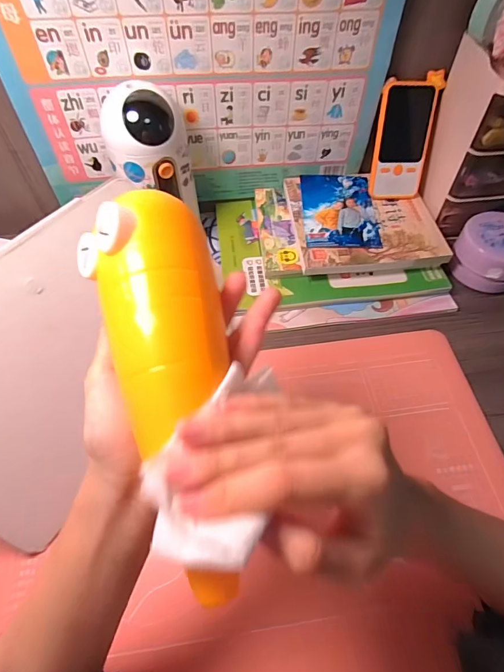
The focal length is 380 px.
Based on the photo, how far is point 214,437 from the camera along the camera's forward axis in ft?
0.495

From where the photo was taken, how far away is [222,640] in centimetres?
26.6

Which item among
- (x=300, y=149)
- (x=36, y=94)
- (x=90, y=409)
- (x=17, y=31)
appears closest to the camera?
(x=90, y=409)

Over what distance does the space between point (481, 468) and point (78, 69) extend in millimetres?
540

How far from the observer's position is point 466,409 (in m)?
0.369

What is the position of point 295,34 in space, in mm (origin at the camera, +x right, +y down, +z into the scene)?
(42, -289, 384)

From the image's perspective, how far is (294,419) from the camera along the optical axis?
16.7 centimetres

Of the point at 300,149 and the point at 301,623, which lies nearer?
the point at 301,623

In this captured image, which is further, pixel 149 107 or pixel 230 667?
pixel 149 107

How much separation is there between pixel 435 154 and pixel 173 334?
0.443 m

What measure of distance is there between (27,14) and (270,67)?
224 mm

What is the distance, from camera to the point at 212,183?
50.8 centimetres

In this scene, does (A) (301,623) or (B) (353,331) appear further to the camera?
(B) (353,331)

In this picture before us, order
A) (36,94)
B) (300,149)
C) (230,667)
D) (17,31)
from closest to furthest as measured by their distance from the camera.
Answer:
1. (230,667)
2. (17,31)
3. (36,94)
4. (300,149)

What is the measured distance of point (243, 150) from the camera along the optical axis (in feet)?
1.569

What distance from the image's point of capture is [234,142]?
46.9cm

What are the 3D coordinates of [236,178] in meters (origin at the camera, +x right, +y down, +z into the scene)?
(-0.020, -0.204, 0.510)

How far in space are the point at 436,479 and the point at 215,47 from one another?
17.94 inches

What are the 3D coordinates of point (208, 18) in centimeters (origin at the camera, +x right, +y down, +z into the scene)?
(-4.0, -29.2, 36.7)

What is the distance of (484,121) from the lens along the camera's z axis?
0.387 metres

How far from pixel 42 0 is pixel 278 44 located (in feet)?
0.693

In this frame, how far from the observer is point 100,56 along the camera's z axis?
38.4 cm

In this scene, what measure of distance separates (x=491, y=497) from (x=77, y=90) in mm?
554
